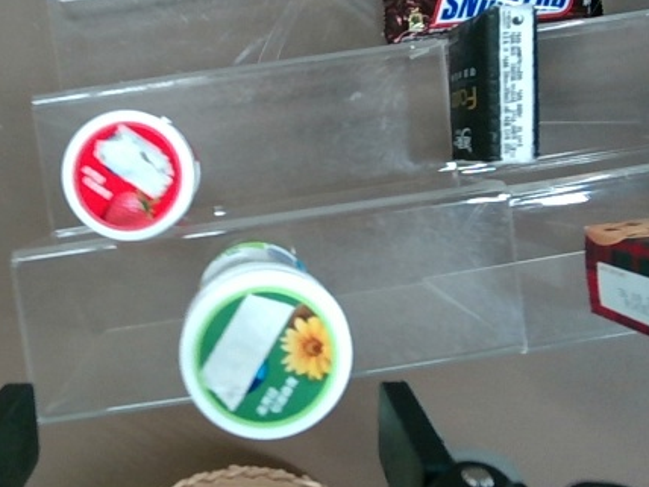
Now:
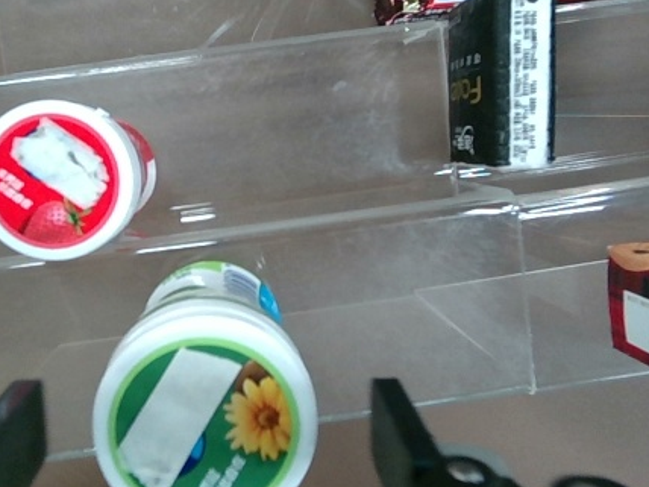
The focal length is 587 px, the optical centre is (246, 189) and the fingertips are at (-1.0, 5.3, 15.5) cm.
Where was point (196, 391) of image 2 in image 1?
[260, 327]
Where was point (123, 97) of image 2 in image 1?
[171, 108]
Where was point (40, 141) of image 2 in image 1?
[118, 144]
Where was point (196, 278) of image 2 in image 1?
[245, 253]
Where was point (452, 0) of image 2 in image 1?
[452, 20]
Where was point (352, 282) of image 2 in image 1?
[371, 259]
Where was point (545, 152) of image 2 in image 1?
[531, 149]
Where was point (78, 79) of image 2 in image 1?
[132, 93]
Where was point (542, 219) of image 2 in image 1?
[529, 205]
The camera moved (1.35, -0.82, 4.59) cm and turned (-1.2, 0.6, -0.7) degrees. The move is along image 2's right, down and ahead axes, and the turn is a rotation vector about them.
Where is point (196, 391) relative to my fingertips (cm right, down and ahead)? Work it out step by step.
In image 1: (260, 327)
Lens distortion: small
With the camera's turn undone = (260, 327) rotated by (1.2, -0.6, 0.7) degrees = (252, 314)
Parallax in y = 314 − 391 = -77 px
Pixels from centre = 314 − 189 = 125 px
Depth = (focal length × move down − pixels from centre × move ahead) / parallax = (587 × (-0.82) − 125 × 4.59) / (-77) = (-481.34 − 573.75) / (-77) = -1055.09 / (-77) = 13.7 cm
Right of the camera = (x − centre x) × depth / focal length = (196 − 246) × 13.7 / 587 = -1.2 cm
Down from the camera = (y − centre y) × depth / focal length = (391 − 189) × 13.7 / 587 = 4.7 cm
From the fingertips = (right, down, depth) − fingertips = (-1.2, 4.7, 13.7) − (-1.0, 5.3, 15.5) = (-0.2, -0.6, -1.8) cm
Between the fingers? yes
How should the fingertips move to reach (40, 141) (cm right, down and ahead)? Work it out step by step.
In image 1: (118, 144)
Lens distortion: small
With the camera's turn undone = (118, 144) rotated by (1.2, -0.6, 0.7) degrees = (112, 130)
Parallax in x = 112 − 40 = 72 px
Pixels from centre = 112 − 246 = -134 px
Depth = (focal length × move right − pixels from centre × move ahead) / parallax = (587 × 1.35 − (-134) × 4.59) / 72 = (792.45 − (-615.06)) / 72 = 1407.51 / 72 = 19.5 cm
Right of the camera = (x − centre x) × depth / focal length = (40 − 246) × 19.5 / 587 = -6.8 cm
Down from the camera = (y − centre y) × depth / focal length = (141 − 189) × 19.5 / 587 = -1.6 cm
From the fingertips = (right, down, depth) − fingertips = (-6.8, -1.6, 19.5) − (-1.0, 5.3, 15.5) = (-5.8, -6.9, 4.0) cm
Between the fingers? no
